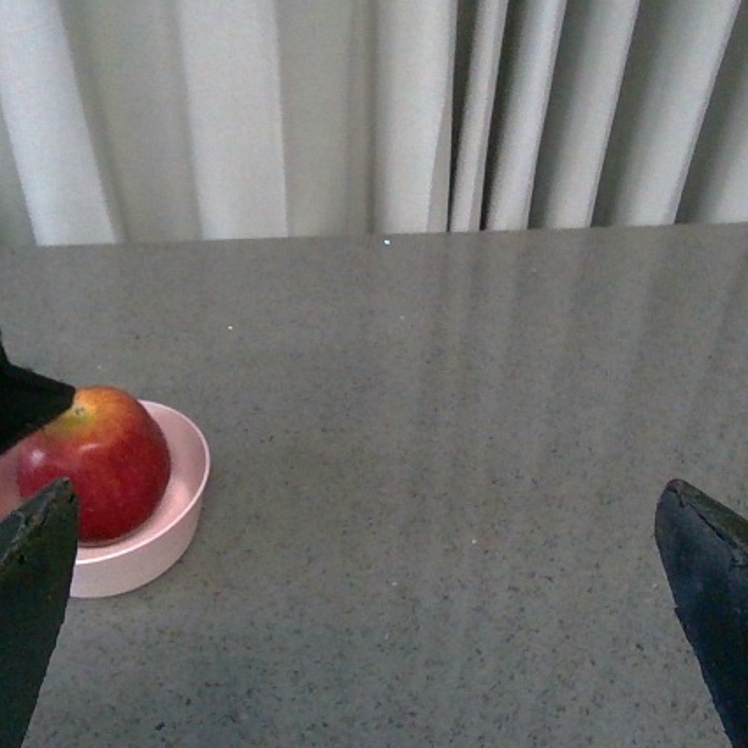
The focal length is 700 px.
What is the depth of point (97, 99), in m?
0.666
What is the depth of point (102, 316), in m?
0.608
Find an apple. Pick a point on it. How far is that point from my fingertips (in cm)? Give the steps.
Where the fingertips would meet: at (364, 499), depth ≈ 10.0 cm
Apple: at (107, 446), depth ≈ 35.8 cm
Ahead = object depth − fingertip depth = 35.8 − 10.0 = 25.8 cm
Right of the fingertips ≈ -11.1 cm
Down from the fingertips ≈ 3.1 cm
Straight-line distance = √(ahead² + right² + down²) = √(25.8² + (-11.1)² + 3.1²) = 28.3 cm
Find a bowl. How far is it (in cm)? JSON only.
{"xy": [111, 569], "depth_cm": 35.4}
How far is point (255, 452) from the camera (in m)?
0.457
